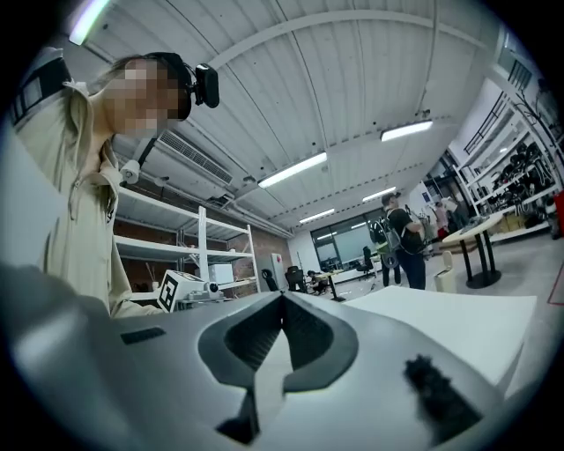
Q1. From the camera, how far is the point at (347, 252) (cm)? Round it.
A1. 451 cm.

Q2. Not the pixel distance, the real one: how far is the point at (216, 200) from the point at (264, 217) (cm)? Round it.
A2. 200 cm.

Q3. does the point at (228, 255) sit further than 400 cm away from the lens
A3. No.

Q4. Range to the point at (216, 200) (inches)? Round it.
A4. 90 in.

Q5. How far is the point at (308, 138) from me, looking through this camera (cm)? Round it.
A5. 186 cm.

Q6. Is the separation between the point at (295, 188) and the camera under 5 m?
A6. Yes.

